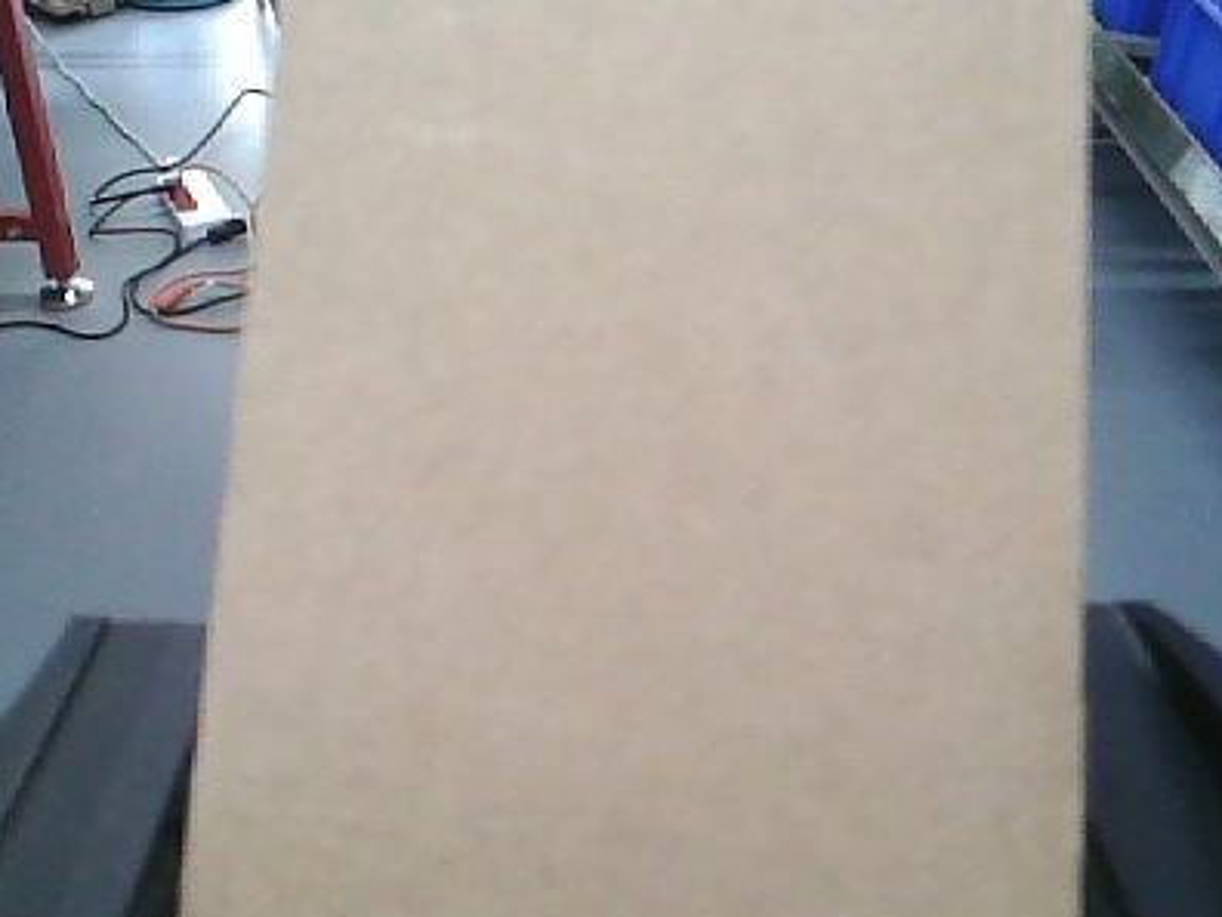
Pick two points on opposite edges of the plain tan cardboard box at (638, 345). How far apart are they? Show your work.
Actual span ~ 4.4 cm
Edge pixels: (247, 342), (1080, 349)
Span in pixels = sqrt((1080 - 247)**2 + (349 - 342)**2) = 833 px
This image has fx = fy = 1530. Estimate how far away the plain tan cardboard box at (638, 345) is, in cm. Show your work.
Distance from the camera = focal length * actual span / span in pixels = 1530 * 4.4 / 833 = 8.1 cm
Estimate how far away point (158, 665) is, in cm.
9.4
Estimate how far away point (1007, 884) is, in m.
0.077
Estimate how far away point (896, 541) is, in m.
0.079
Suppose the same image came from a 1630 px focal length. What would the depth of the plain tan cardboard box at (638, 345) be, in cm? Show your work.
Distance from the camera = focal length * actual span / span in pixels = 1630 * 4.4 / 833 = 8.6 cm
